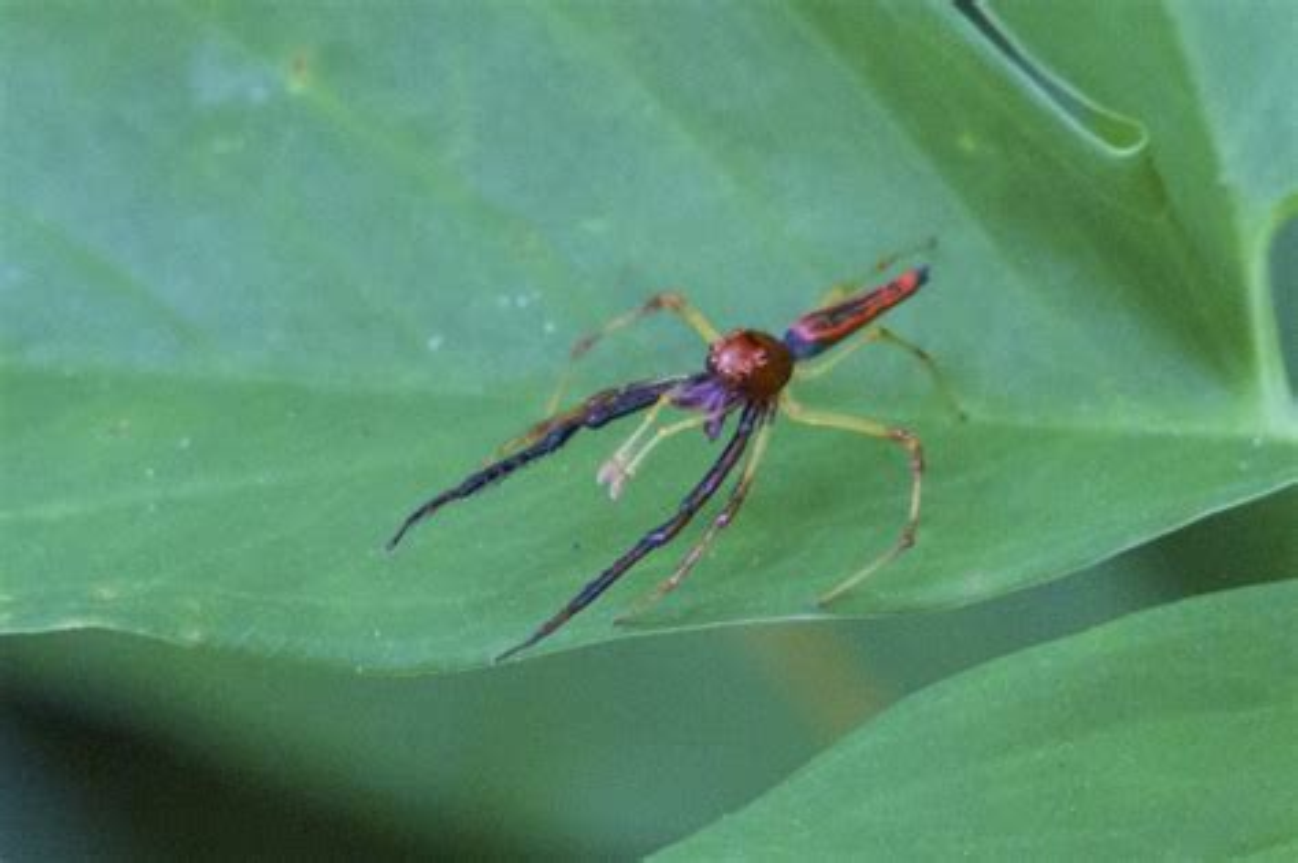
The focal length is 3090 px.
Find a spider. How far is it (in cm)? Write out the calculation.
Position in the image: (710, 409)
Edges: (387, 546), (907, 343)
Apparent size = √((907 − 387)² + (546 − 343)²) = 558 px
Actual size ≈ 2.3 cm
Distance from the camera = focal length × actual size ÷ apparent size = 3090 × 2.3 ÷ 558 = 12.7 cm
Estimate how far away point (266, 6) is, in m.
0.129
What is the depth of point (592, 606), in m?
0.119
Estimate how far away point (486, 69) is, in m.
0.130
